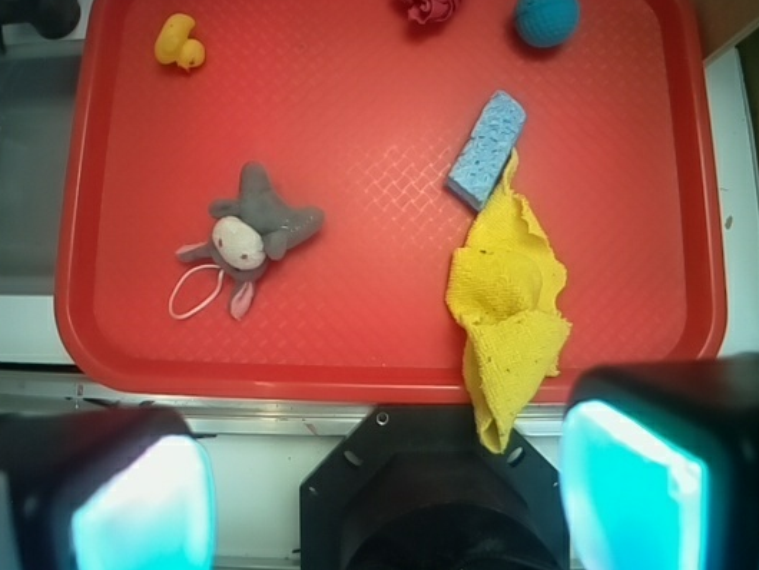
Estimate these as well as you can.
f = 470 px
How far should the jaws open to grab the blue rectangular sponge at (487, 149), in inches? 1.1 in
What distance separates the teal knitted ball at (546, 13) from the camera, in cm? 29.0 cm
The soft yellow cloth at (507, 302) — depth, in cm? 27.8 cm
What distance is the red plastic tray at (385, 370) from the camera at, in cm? 29.1 cm
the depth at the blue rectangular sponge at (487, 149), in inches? 11.4 in
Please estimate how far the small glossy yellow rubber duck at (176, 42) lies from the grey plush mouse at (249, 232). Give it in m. 0.135 m
